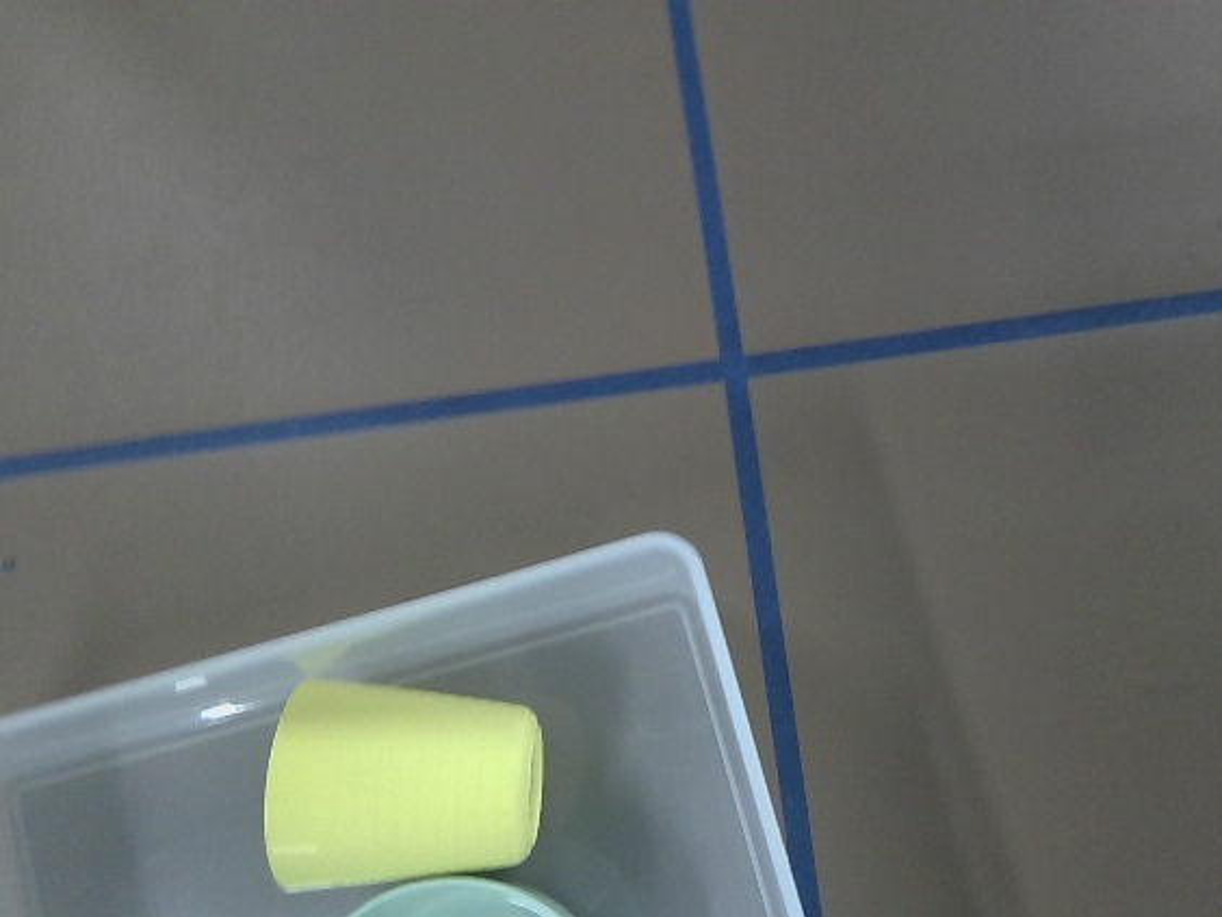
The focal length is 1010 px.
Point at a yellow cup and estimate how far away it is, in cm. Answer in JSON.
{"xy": [393, 781], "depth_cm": 34.3}
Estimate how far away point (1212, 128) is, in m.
0.414
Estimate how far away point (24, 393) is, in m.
0.436
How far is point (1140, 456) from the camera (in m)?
0.399
